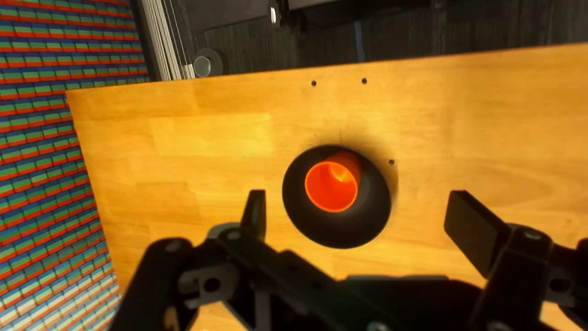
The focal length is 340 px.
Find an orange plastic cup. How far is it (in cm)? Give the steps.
Location: (331, 180)
Opposite edges: (308, 198), (360, 171)
Apparent span = sqrt((360 - 308)^2 + (198 - 171)^2) = 59 px
Actual span: about 8.9 cm
Depth = focal length * actual span / apparent span = 340 * 8.9 / 59 = 51.3 cm
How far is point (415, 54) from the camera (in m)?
1.227
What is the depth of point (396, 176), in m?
0.544
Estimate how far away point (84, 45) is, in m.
1.091
